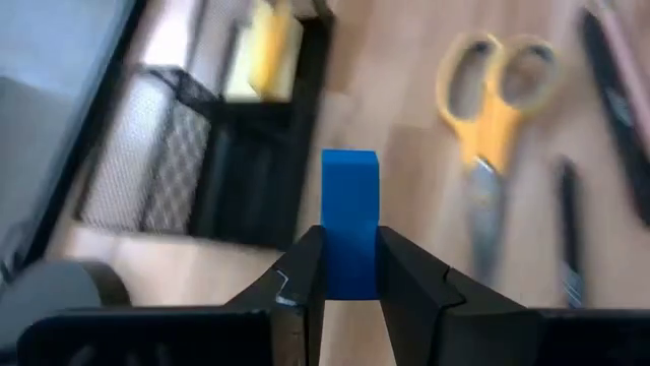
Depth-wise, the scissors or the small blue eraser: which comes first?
The small blue eraser.
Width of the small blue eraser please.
Approximately 1.7 cm.
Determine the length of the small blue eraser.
Approximately 4.5 cm.
